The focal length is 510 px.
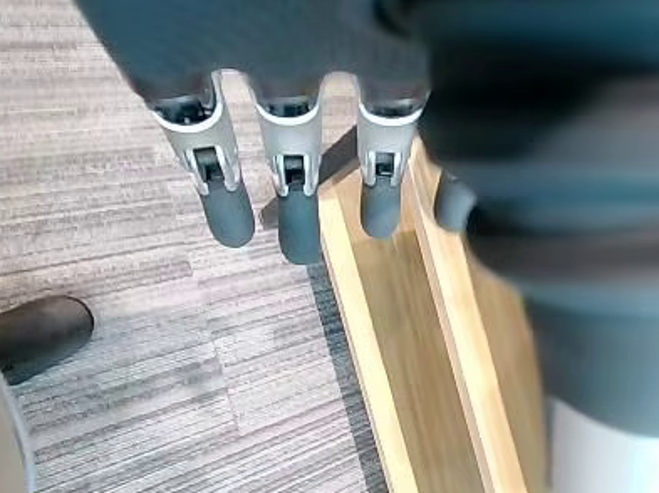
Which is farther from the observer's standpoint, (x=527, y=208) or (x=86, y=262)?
(x=86, y=262)

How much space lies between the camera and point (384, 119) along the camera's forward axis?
0.435 ft

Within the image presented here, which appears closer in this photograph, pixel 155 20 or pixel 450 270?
pixel 155 20

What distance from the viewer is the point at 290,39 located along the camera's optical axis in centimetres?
7.9

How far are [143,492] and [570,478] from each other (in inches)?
21.49

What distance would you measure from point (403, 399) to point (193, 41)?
1.726 feet

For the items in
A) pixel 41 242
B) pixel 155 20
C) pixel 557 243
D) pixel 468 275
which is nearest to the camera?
pixel 557 243

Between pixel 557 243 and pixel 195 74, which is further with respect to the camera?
pixel 195 74

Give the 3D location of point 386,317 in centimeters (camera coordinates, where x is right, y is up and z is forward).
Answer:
(6.5, -8.1, 56.4)

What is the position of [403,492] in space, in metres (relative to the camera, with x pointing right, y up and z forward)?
(0.083, -0.276, 0.536)

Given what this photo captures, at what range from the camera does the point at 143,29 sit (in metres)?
0.079

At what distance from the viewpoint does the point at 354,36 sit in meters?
0.075

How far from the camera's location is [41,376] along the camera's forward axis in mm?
491

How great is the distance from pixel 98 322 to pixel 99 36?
499 millimetres

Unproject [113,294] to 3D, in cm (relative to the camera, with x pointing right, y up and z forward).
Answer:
(-22.7, -5.1, 53.2)

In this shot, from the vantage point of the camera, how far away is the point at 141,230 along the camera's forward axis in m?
0.559

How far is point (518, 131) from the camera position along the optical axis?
2.17 inches

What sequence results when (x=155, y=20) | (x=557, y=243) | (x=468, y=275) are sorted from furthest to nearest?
(x=468, y=275) > (x=155, y=20) > (x=557, y=243)

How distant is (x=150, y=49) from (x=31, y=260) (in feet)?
1.649

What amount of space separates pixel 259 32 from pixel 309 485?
59.9 cm

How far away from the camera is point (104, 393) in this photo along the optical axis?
509mm

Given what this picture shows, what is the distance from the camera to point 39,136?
0.532m

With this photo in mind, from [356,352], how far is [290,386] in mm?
106
